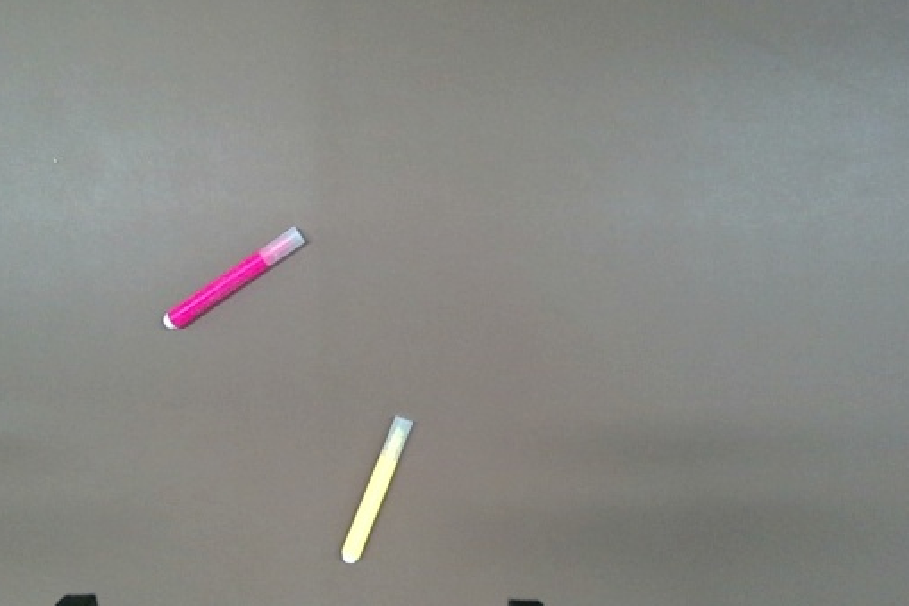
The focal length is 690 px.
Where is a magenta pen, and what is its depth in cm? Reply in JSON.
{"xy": [290, 242], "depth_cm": 56.1}
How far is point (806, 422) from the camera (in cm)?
56.3
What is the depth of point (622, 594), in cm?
58.9
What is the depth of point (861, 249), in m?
0.544
